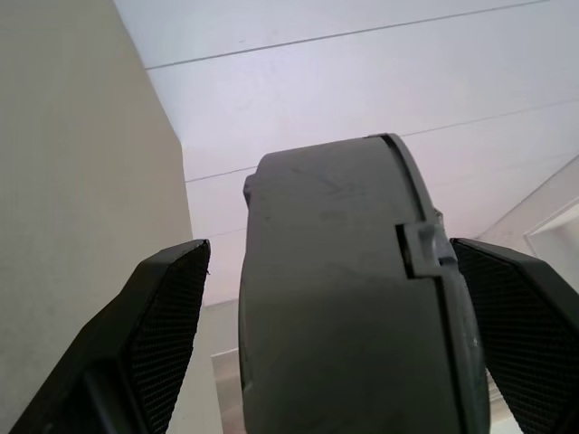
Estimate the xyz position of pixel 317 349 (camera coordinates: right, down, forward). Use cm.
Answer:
(0.5, 2.5, 6.7)

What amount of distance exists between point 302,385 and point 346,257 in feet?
0.09

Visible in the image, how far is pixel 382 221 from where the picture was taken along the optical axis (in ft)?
0.26

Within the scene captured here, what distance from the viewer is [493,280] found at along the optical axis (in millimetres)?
80

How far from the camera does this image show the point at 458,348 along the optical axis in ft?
0.21

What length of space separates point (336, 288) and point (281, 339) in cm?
1.5

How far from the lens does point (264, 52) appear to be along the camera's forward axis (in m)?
0.59

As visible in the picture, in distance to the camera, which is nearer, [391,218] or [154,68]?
[391,218]

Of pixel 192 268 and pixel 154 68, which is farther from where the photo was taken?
pixel 154 68

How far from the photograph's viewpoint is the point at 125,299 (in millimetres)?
69

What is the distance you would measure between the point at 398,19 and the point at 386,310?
0.65 meters

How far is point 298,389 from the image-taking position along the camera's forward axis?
0.07 meters

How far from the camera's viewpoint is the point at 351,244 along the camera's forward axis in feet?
0.25

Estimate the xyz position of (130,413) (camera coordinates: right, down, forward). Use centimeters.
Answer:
(-2.7, 3.4, 6.1)

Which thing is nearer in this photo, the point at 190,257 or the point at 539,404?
the point at 539,404

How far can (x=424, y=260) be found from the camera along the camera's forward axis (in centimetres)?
7.2
